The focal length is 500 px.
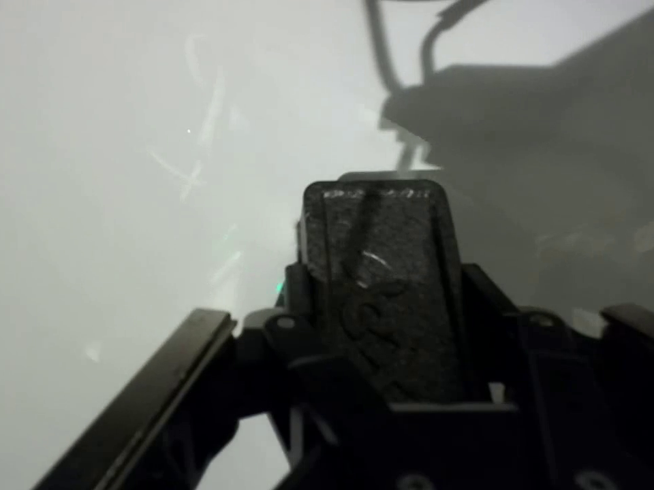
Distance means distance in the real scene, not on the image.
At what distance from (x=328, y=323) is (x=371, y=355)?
15 millimetres

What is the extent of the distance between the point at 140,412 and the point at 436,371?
8.4 cm

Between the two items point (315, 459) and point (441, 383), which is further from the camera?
point (441, 383)

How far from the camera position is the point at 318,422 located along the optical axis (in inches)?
3.41

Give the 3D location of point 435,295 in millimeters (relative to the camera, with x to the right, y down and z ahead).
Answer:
(33, 15, 154)

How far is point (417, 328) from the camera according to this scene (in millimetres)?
148

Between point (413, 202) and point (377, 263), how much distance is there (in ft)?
0.089

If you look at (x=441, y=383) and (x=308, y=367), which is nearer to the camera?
(x=308, y=367)

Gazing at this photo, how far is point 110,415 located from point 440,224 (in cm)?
11.4

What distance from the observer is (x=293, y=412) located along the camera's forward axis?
0.104m

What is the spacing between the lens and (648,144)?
456 millimetres

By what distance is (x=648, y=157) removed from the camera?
0.455 metres

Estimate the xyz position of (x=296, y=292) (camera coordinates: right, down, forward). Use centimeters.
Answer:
(-0.9, 1.3, 14.1)

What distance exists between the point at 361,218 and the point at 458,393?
61 millimetres

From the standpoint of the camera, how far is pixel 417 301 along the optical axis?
0.153 m

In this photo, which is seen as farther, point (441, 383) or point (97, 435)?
point (441, 383)

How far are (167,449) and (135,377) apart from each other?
1.9 centimetres

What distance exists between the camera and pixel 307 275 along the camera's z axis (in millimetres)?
151

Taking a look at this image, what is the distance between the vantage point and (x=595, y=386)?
0.097 metres

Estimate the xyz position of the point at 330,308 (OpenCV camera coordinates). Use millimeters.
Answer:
(1, 19, 149)

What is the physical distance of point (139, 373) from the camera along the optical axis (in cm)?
10.0
